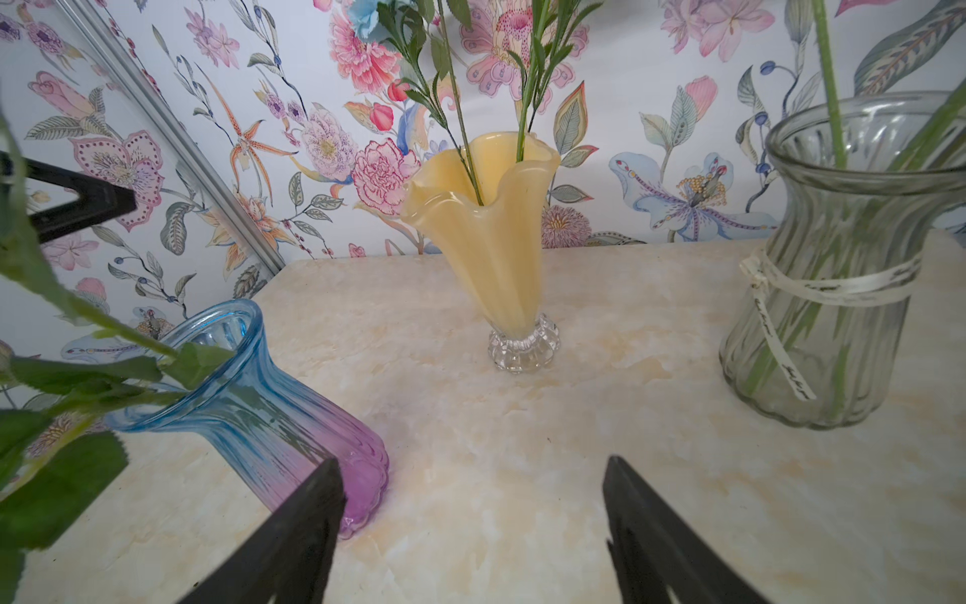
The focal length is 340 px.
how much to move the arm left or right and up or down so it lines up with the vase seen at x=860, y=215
213 millimetres to the right, 39 millimetres up
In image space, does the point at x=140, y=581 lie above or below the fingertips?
below
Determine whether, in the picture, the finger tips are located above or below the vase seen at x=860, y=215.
below
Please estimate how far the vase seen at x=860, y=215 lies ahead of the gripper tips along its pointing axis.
~123 millimetres
